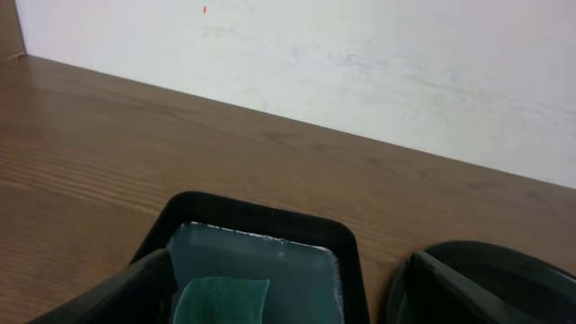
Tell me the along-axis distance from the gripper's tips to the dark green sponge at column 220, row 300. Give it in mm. 82
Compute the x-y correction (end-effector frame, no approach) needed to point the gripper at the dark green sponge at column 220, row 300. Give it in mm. left: 52; down: 119
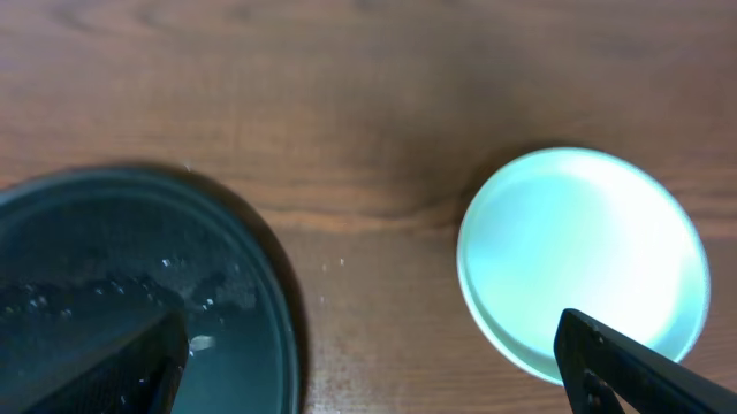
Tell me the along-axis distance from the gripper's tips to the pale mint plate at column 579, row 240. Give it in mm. 209
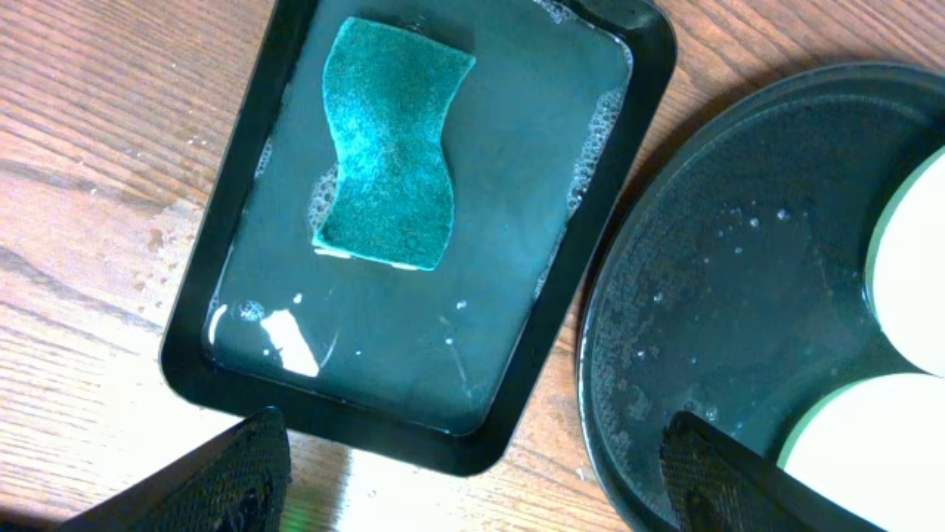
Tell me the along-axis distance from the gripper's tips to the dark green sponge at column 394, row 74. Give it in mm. 186
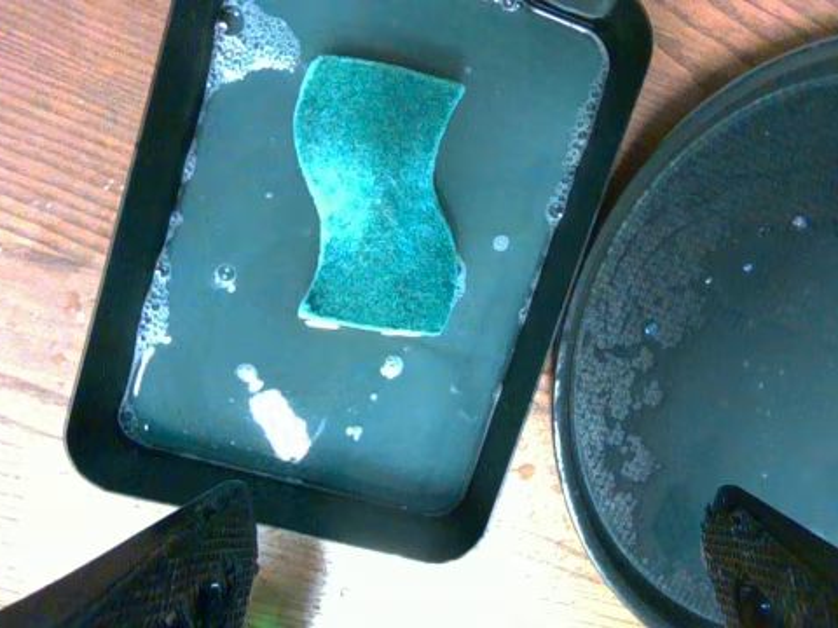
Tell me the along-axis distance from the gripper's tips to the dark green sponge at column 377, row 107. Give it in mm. 191
